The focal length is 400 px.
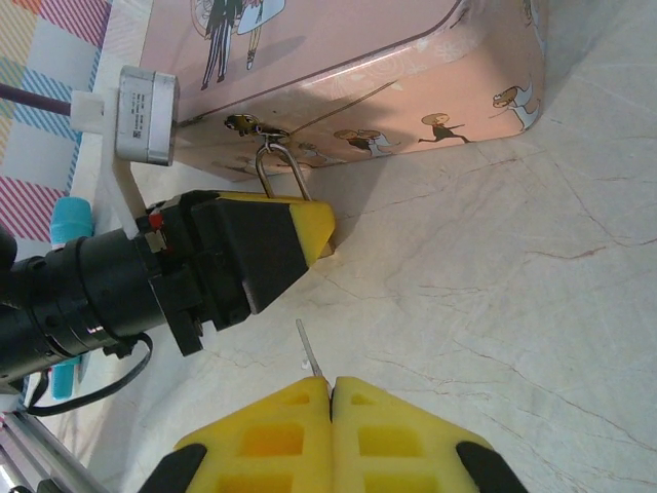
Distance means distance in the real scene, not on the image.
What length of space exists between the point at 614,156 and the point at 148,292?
213mm

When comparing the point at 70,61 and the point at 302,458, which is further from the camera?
the point at 70,61

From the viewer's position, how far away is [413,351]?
0.666 ft

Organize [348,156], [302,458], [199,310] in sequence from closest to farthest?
[302,458] → [199,310] → [348,156]

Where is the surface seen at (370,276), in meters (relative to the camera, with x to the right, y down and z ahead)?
(0.026, 0.016, 0.228)

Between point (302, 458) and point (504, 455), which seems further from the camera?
point (504, 455)

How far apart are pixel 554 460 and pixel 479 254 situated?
0.089 m

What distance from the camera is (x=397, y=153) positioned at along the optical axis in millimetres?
226

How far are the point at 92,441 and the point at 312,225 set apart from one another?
0.369 metres

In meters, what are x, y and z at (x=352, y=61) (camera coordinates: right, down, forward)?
(0.011, -0.068, 0.147)

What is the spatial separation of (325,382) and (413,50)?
109 mm

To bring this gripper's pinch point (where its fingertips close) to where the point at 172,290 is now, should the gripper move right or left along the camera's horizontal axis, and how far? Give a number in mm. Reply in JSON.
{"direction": "left", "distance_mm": 68}

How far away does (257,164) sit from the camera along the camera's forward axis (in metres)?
0.227

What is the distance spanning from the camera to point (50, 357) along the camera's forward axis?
0.632 feet

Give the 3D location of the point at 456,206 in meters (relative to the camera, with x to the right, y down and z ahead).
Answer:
(0.066, -0.021, 0.202)

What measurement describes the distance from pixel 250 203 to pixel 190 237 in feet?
0.105

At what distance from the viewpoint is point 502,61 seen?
0.143 metres

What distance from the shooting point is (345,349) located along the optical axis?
0.753 feet

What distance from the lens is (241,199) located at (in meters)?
0.198

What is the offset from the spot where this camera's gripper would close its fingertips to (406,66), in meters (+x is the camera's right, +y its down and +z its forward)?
(0.028, -0.099, 0.049)

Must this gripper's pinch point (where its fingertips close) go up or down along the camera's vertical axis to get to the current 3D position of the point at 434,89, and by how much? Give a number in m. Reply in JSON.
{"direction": "up", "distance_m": 0.096}

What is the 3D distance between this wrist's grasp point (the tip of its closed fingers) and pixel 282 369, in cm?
17.3

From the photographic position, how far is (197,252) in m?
0.189

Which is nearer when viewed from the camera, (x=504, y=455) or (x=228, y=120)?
(x=504, y=455)

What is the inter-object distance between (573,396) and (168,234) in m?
0.183

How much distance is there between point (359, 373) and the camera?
0.220 meters

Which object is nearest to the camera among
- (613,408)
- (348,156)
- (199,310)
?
(613,408)
